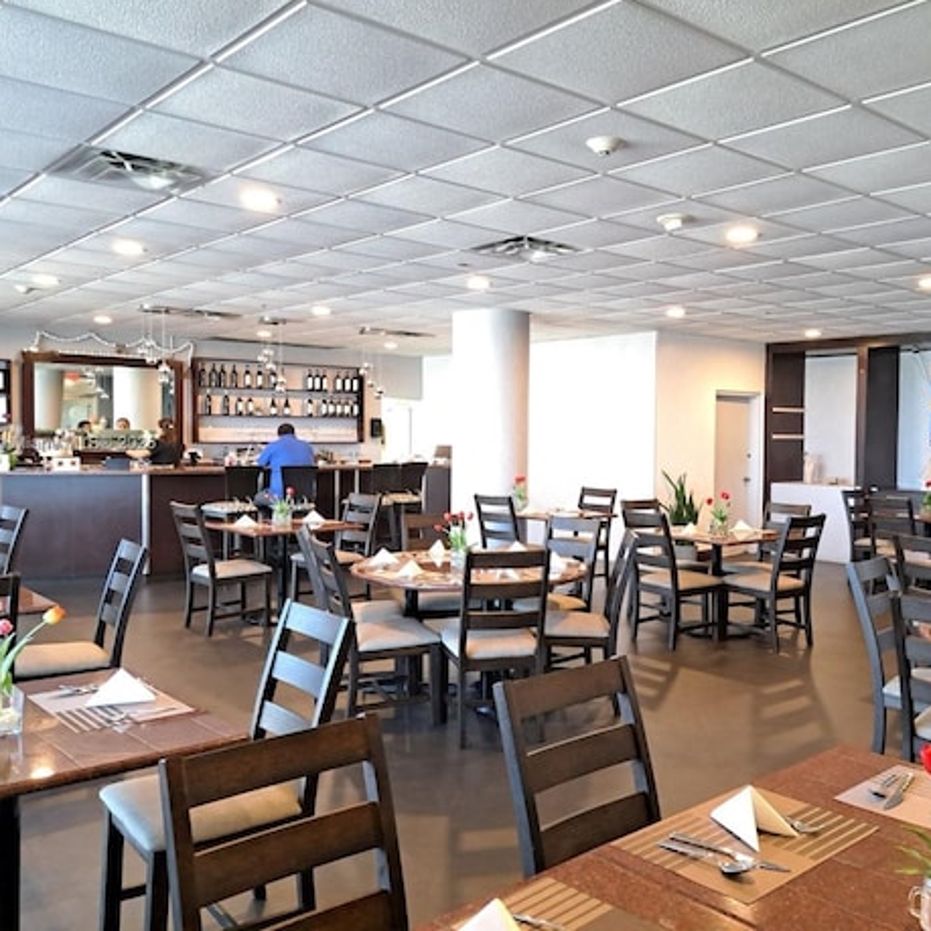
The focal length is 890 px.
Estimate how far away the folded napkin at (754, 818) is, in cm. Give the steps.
Edge pixels: (743, 787), (792, 837)
True size parallel to the image plane: about 14.2 cm
Size in the image = sqrt((792 - 743)^2 + (837 - 787)^2) = 70 px
Distance from the camera = focal length * true size / size in the image = 890 * 14.2 / 70 = 180.5 cm
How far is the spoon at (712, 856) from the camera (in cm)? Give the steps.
Edge pixels: (658, 845), (754, 867)
True size parallel to the image plane: about 18.4 cm
Size in the image = sqrt((754 - 658)^2 + (867 - 845)^2) = 98 px
Distance from the camera = focal length * true size / size in the image = 890 * 18.4 / 98 = 167.1 cm
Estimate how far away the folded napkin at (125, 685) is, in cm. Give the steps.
Edge pixels: (87, 702), (156, 696)
True size parallel to the image plane: about 20.9 cm
Size in the image = sqrt((156 - 87)^2 + (702 - 696)^2) = 69 px
Distance from the camera = focal length * true size / size in the image = 890 * 20.9 / 69 = 269.6 cm
